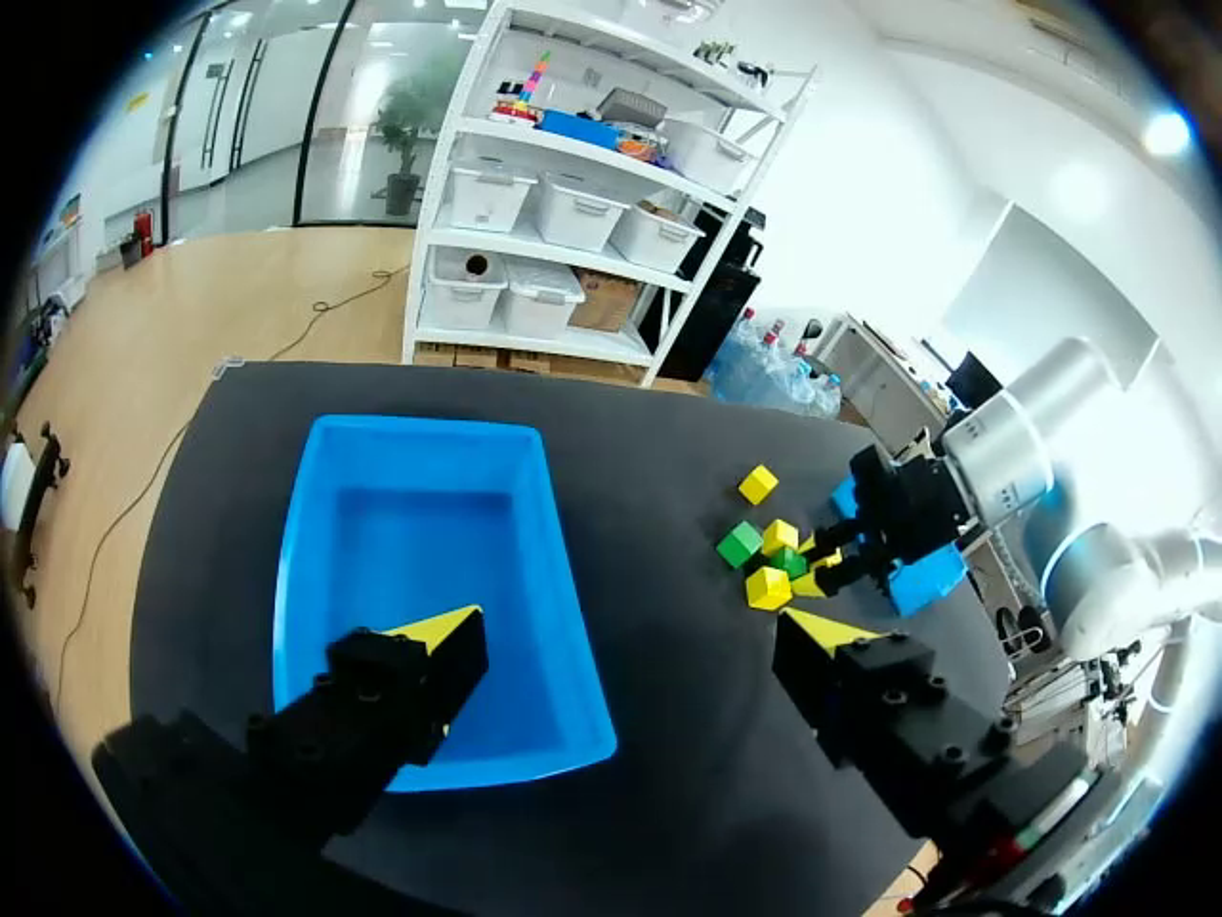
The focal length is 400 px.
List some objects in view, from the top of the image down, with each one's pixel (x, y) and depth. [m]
white plastic bin: [699, 153], 1.113 m
white plastic bin: [489, 193], 1.055 m
white plastic bin: [575, 213], 1.194 m
white plastic bin: [644, 237], 1.353 m
white plastic bin: [453, 298], 1.287 m
white plastic bin: [541, 300], 1.417 m
plastic water bottle: [743, 333], 1.958 m
cardboard box: [426, 354], 1.416 m
cardboard box: [464, 356], 1.483 m
yellow block: [758, 484], 0.445 m
blue plastic tray: [392, 522], 0.261 m
yellow block: [779, 533], 0.394 m
green block: [743, 541], 0.367 m
green block: [791, 562], 0.373 m
yellow block: [768, 587], 0.339 m
yellow block: [432, 631], 0.085 m

